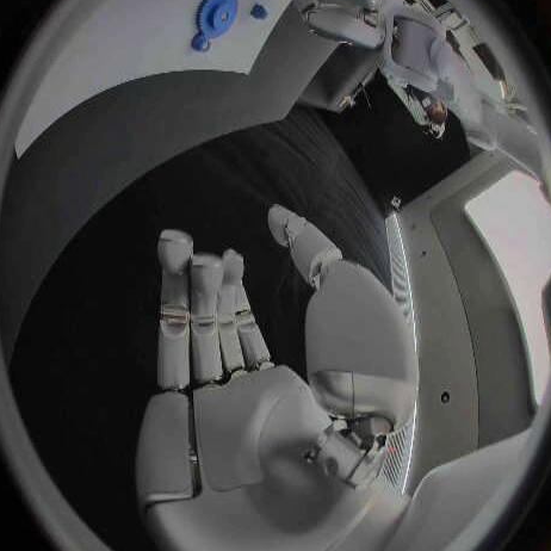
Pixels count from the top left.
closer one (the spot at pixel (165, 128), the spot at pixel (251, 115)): the spot at pixel (165, 128)
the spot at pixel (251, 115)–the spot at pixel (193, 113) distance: 250 millimeters
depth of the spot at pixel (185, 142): 265 millimeters
